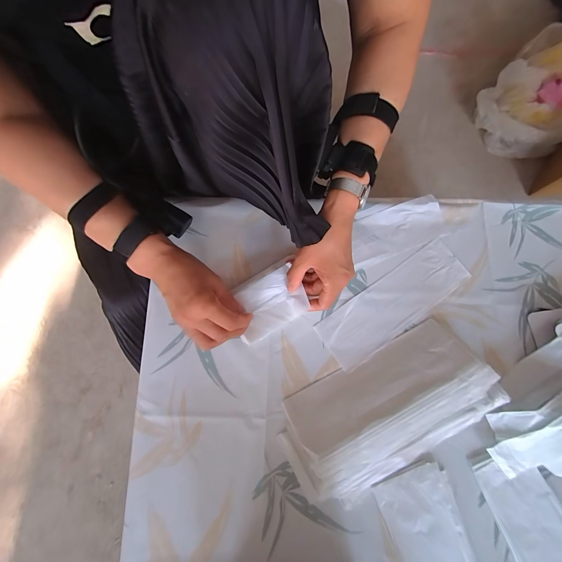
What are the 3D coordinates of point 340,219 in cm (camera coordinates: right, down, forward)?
(7.3, -7.5, 31.7)

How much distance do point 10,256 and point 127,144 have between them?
0.928m

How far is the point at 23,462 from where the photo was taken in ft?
2.567

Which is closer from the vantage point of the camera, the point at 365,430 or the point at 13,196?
the point at 365,430

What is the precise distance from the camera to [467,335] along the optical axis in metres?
0.386

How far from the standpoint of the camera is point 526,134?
2.975 feet

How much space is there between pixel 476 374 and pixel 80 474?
1.024m

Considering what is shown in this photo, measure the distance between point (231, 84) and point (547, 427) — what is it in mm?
518

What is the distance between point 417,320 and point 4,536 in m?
1.246

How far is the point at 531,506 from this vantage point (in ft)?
1.124

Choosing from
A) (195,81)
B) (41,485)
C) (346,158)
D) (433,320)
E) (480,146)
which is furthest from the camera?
(480,146)

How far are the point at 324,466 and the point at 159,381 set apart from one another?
24.9 centimetres

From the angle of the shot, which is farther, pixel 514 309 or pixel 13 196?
pixel 13 196

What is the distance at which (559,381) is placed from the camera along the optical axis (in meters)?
0.352

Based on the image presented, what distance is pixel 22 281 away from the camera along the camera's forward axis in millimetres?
904

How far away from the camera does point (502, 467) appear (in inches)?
13.70

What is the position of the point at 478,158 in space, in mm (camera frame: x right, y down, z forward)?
(783, -487, 1031)

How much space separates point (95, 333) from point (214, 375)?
2.232ft

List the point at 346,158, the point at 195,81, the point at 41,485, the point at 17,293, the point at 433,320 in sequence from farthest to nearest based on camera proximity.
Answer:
the point at 17,293
the point at 41,485
the point at 433,320
the point at 346,158
the point at 195,81

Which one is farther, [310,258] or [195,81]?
[310,258]

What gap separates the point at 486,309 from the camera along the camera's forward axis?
394mm

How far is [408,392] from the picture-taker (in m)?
0.342

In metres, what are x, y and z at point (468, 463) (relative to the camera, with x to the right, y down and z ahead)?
(0.254, 0.248, 0.354)
